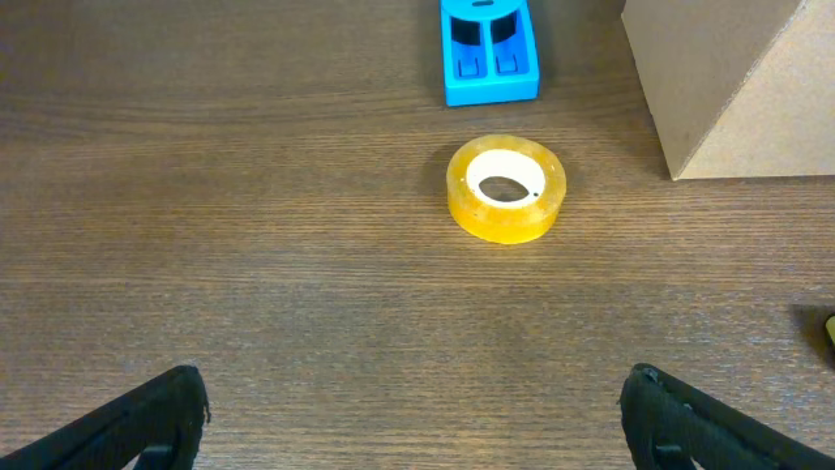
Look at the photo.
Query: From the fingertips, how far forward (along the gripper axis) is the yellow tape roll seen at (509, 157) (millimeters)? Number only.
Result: 137
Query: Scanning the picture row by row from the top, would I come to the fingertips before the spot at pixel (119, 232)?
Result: no
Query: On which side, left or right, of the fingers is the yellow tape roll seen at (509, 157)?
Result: right
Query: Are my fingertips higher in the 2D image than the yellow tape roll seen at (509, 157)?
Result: no
